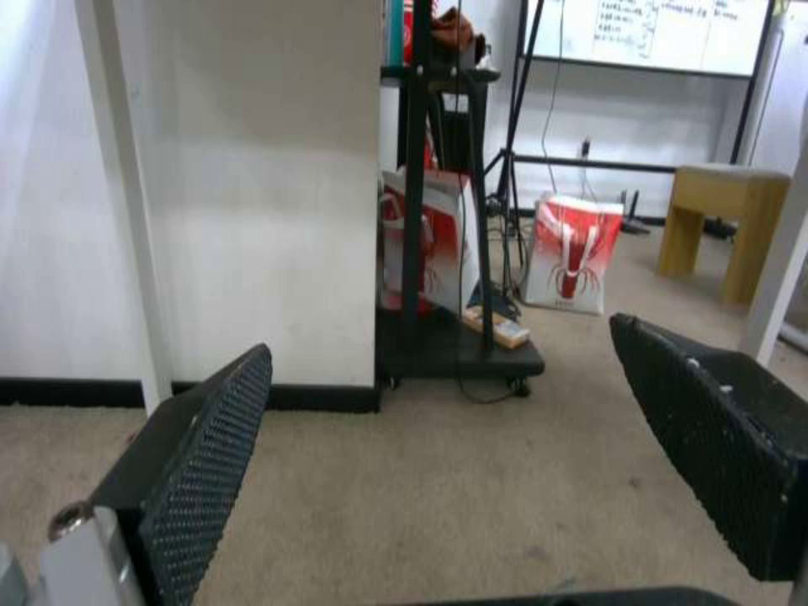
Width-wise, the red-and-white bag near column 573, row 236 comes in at 0.9 ft.
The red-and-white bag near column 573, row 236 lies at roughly 4.6 ft from the camera.
